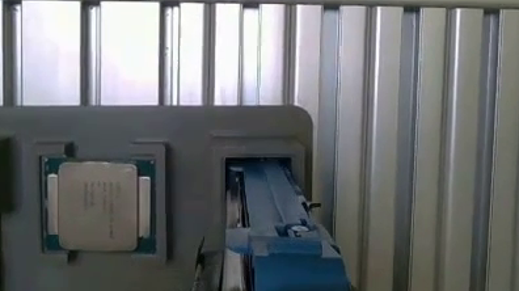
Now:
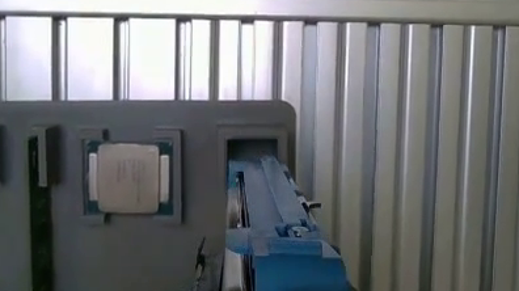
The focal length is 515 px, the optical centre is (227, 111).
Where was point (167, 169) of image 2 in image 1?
[147, 195]
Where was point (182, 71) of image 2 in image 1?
[169, 70]
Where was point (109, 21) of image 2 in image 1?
[75, 6]
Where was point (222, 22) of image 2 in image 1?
[218, 7]
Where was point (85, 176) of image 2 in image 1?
[44, 203]
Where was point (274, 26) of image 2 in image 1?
[285, 12]
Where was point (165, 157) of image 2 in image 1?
[146, 180]
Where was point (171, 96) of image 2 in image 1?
[154, 101]
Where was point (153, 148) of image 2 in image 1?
[130, 168]
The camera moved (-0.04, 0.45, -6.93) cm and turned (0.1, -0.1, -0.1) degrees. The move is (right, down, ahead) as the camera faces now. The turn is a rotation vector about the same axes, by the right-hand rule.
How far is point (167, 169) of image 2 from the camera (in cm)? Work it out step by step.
Same point in image 1: (147, 195)
Lens distortion: small
Corrected for the turn = (147, 195) rotated by (-0.1, 0.1, 0.1) degrees = (148, 196)
Shift in y = 196 - 169 = 27 px
Pixels from centre = 196 - 111 = 85 px
Depth = (focal length * move down - pixels from centre * move ahead) / shift = (515 * 0.45 - 85 * (-6.93)) / 27 = (231.75 - (-589.05)) / 27 = 820.8 / 27 = 30.4 cm
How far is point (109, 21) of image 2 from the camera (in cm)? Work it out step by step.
Same point in image 1: (75, 6)
Lens distortion: small
Corrected for the turn = (75, 6) rotated by (-0.1, 0.1, 0.1) degrees = (76, 7)
Shift in x = 76 - 109 = -33 px
Pixels from centre = 76 - 227 = -151 px
Depth = (focal length * move right - pixels from centre * move ahead) / shift = (515 * (-0.04) - (-151) * (-6.93)) / (-33) = (-20.6 - 1046.43) / (-33) = -1067.03 / (-33) = 32.3 cm
